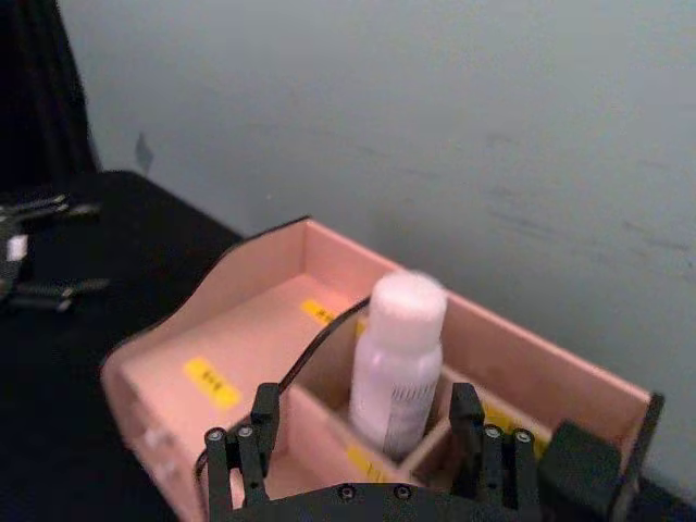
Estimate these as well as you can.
the facial cleanser at [397, 364] ↔ the tiered storage box at [245, 320] distance: 170 millimeters
the tiered storage box compared to the facial cleanser, nearer: the facial cleanser
the facial cleanser span across: 43 millimeters
